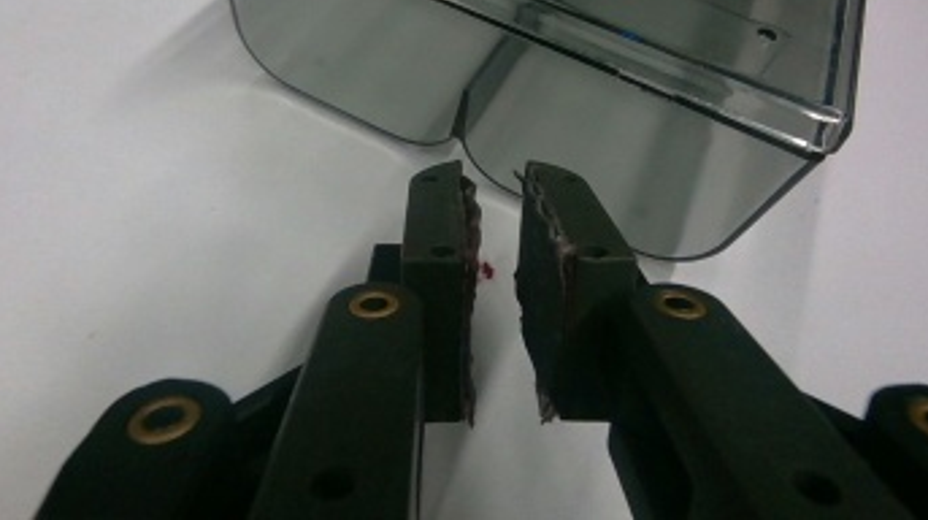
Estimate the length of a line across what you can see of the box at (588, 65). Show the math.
True size ≈ 12.4 cm
Endpoints: (263, 65), (856, 65)
Size in pixels = 856 − 263 = 593 px
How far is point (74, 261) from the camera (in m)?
0.119
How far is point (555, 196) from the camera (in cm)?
8.9
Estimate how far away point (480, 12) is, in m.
0.104
